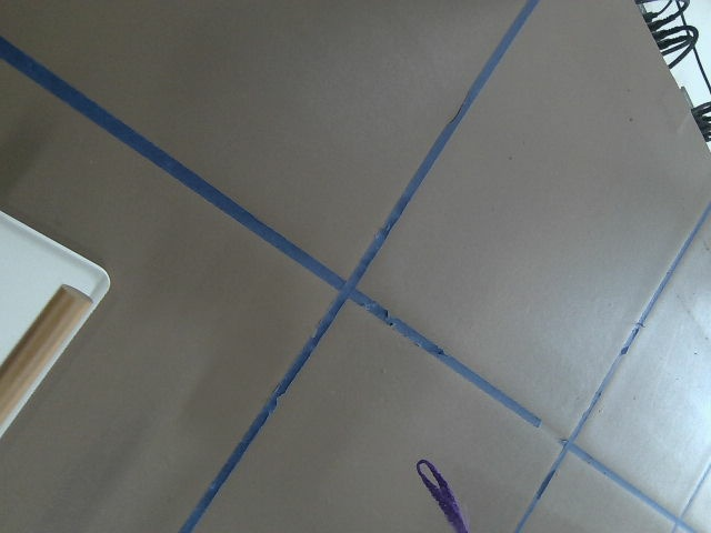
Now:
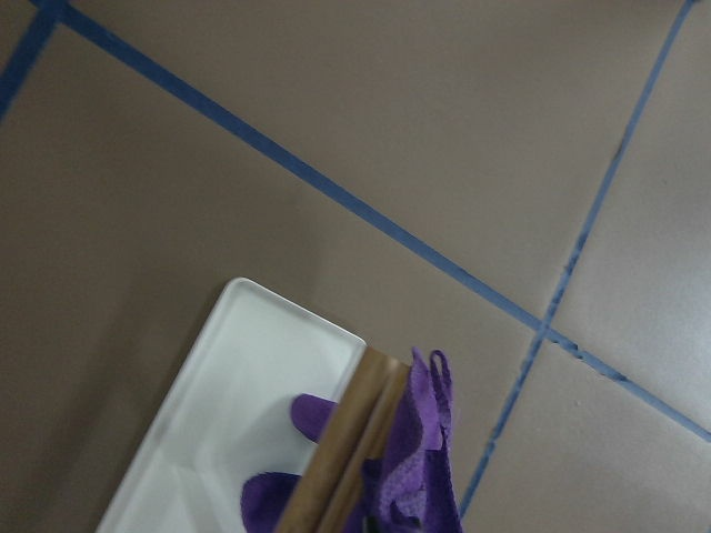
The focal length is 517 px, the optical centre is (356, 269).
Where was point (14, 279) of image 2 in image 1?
out of view
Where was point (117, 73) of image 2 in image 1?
out of view
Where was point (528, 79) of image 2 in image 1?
out of view
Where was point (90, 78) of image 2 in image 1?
out of view
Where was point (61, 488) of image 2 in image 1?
out of view
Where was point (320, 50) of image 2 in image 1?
out of view
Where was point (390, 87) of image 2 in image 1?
out of view
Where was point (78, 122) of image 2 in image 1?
out of view
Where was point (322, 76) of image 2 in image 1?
out of view
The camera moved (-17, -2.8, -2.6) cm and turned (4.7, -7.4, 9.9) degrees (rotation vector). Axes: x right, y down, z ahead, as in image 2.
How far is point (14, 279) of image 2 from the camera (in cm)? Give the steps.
Match in image 1: out of view, so can't triangulate
Depth ≈ 25.7 cm
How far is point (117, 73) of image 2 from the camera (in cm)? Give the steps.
Match in image 1: out of view, so can't triangulate
Depth ≈ 26.8 cm
